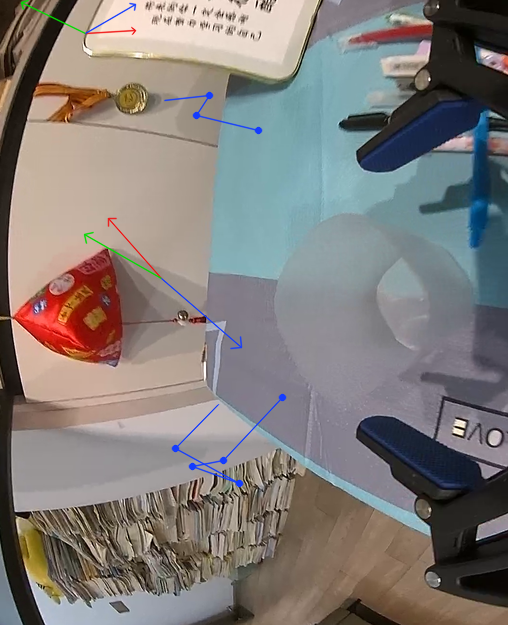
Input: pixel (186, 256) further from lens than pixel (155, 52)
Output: Yes.
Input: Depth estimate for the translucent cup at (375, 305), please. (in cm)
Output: 18.5 centimeters.
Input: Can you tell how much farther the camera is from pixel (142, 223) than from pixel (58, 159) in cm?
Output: 12.7 centimeters.
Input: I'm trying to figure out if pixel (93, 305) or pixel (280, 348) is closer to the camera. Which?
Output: Pixel (280, 348).
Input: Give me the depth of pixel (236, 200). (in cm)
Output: 32.7 centimeters.
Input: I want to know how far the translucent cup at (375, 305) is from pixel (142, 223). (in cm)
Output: 45.9 centimeters.
